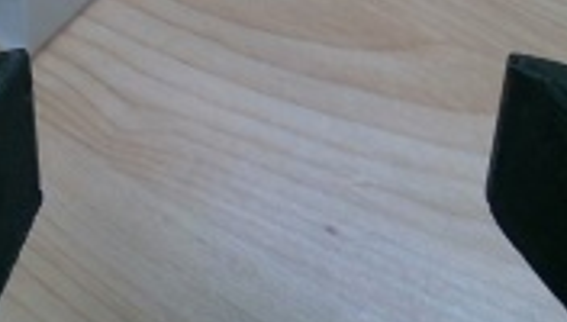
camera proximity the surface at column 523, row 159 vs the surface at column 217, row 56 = The surface at column 523, row 159.
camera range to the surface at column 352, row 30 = 210 mm.
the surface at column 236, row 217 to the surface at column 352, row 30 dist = 70 mm.
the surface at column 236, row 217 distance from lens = 177 mm.
